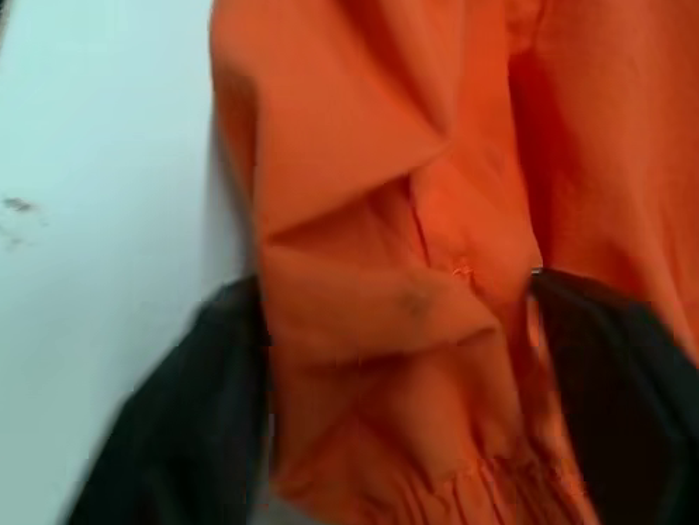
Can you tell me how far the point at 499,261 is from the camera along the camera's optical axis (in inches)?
3.93

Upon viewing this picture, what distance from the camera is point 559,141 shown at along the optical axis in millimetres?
103

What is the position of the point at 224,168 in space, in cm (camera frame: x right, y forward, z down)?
(-2.1, 9.1, -1.6)

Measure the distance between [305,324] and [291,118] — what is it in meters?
0.032

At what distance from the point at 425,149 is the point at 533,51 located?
0.036m

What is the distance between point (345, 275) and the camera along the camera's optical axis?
0.085m

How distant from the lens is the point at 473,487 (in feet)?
0.311

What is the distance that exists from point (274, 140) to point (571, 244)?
5.9 cm

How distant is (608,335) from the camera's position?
0.246 ft

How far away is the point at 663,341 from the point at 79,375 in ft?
0.287

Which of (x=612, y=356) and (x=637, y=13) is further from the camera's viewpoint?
(x=637, y=13)

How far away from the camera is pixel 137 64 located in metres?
0.092

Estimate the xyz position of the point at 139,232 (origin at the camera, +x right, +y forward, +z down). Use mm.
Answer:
(-35, 92, -5)

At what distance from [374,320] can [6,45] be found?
0.076m

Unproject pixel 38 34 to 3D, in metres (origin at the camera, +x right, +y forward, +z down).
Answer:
(-0.052, 0.091, -0.038)

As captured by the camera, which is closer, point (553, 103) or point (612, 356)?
point (612, 356)

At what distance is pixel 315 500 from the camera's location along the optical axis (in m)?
0.092

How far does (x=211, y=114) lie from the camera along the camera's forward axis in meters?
0.091

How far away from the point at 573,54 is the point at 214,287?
78 millimetres

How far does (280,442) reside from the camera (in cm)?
8.9
